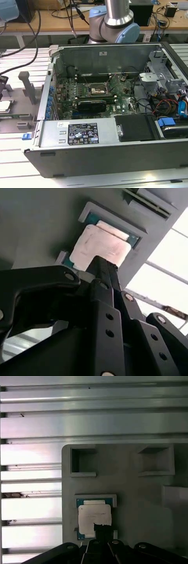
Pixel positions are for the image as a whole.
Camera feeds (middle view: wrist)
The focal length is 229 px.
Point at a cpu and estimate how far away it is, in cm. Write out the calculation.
Position in the image: (96, 244)
Endpoints: (76, 241), (120, 265)
Apparent size = √((120 - 76)² + (265 - 241)²) = 50 px
True size ≈ 4.3 cm
Distance from the camera = focal length · true size / apparent size = 229 · 4.3 / 50 = 19.7 cm
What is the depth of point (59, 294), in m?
0.110
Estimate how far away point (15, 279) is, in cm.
9.4
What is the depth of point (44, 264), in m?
0.218
